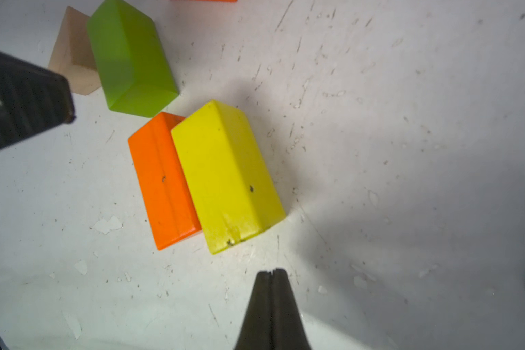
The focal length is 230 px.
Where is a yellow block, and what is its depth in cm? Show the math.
Pixel: (236, 200)
Edge pixels: (198, 110), (249, 238)
Span in the image = sqrt((249 - 198)^2 + (238 - 110)^2) = 138 px
Physical span: about 5.8 cm
Depth = focal length * physical span / span in the image = 230 * 5.8 / 138 = 9.7 cm
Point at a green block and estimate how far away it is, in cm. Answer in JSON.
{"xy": [140, 90], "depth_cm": 13.2}
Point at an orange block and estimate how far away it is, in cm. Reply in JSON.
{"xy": [161, 177], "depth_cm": 11.5}
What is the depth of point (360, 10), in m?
0.109
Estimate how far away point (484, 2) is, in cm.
9.0
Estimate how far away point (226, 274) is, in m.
0.133
